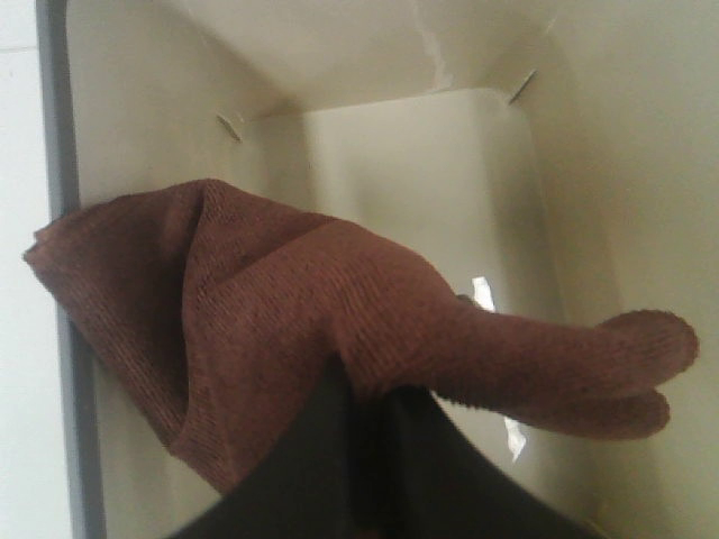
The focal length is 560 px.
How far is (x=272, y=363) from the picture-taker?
125 mm

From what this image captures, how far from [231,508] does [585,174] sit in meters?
0.294

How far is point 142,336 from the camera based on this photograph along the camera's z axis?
16.1 centimetres

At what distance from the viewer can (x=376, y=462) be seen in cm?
10.1

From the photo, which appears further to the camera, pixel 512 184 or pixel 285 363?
pixel 512 184

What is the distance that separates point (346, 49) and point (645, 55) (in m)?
0.150

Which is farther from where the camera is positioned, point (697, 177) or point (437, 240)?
point (437, 240)

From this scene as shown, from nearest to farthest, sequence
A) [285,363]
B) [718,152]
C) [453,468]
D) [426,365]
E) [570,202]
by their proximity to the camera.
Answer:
[453,468], [426,365], [285,363], [718,152], [570,202]

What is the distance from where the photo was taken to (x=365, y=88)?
0.367 m

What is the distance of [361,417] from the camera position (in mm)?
101

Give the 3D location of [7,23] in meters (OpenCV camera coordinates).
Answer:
(-0.231, -0.149, 0.372)

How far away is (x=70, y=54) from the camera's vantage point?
0.649 ft

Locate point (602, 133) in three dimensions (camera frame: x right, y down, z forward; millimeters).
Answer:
(125, -60, 290)

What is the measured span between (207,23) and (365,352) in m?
0.225

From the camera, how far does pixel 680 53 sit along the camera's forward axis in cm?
22.7

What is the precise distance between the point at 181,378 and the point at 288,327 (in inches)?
2.17

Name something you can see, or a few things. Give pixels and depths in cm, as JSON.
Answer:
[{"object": "towel", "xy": [282, 304], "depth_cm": 12.2}]

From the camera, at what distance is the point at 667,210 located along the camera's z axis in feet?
0.827
